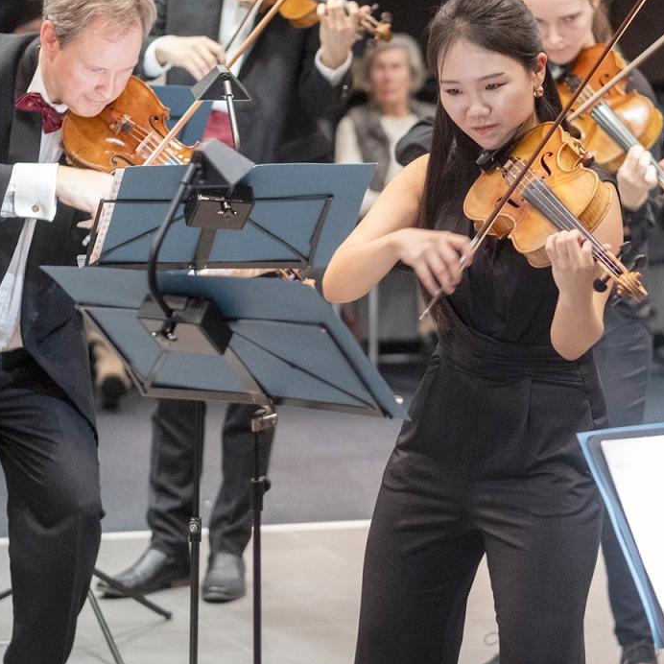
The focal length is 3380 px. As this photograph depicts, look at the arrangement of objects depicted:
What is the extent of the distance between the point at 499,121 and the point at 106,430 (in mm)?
7110

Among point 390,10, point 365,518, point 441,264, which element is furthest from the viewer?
point 390,10

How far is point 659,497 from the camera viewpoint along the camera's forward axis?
4845mm

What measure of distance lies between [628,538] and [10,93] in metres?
1.83

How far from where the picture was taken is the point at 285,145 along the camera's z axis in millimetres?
8370

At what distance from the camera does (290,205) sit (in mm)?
5307

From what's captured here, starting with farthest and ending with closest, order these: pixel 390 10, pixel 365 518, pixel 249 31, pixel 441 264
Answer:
pixel 390 10 → pixel 365 518 → pixel 249 31 → pixel 441 264

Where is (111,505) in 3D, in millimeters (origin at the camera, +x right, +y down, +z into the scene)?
(-645, 507, 9915)

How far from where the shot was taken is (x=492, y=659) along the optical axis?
7.26m

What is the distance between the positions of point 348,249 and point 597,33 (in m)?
2.27

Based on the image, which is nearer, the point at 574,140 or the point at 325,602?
the point at 574,140

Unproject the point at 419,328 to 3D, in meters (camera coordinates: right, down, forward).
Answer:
(0.38, -0.01, 14.59)

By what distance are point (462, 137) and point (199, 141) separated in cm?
155

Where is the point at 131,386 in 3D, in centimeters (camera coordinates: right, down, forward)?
(-77, 21, 1303)

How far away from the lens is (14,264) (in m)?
6.23

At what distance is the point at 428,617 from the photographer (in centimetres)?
488

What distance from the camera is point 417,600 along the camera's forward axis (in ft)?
16.0

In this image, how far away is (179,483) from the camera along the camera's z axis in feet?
27.5

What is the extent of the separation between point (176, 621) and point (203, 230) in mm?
2798

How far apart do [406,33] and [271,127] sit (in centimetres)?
723

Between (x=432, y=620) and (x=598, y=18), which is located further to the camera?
(x=598, y=18)

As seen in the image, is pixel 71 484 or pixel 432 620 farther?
pixel 71 484

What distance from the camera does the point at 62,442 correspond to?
20.7 feet
